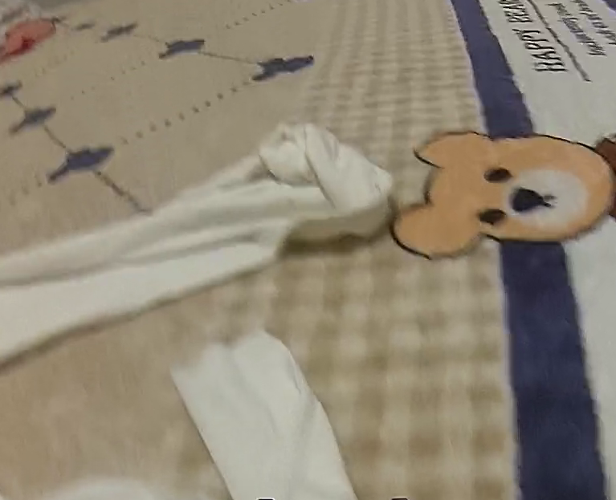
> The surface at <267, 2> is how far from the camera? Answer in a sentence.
The range from the camera to the surface at <267, 2> is 31.9 inches.
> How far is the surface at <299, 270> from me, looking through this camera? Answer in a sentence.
The z-distance from the camera to the surface at <299, 270> is 12.2 inches.
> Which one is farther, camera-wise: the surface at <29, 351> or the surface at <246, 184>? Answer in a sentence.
When the surface at <29, 351> and the surface at <246, 184> are compared by camera distance, the farther is the surface at <246, 184>.
